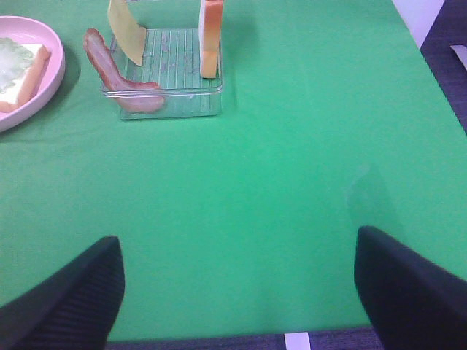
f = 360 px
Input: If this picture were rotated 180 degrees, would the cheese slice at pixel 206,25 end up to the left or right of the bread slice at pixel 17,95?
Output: left
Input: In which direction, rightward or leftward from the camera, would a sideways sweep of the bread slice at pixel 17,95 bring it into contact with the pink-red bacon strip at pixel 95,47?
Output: rightward
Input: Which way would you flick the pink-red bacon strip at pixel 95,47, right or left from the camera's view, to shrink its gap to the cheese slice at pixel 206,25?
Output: right
